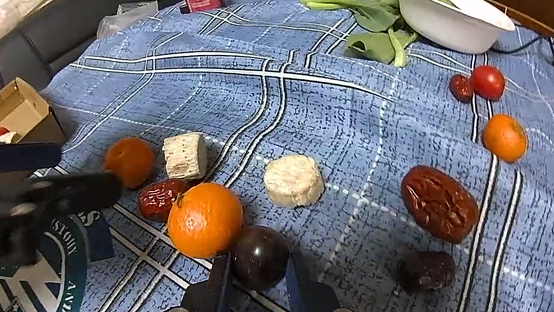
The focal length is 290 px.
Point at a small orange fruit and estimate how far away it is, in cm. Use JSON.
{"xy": [206, 216], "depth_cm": 11.8}
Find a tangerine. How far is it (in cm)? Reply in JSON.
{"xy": [129, 159], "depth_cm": 16.2}
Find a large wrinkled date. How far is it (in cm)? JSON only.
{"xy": [437, 199], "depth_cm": 11.4}
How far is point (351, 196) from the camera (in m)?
0.146
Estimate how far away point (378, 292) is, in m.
0.113
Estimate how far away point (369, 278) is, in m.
0.118
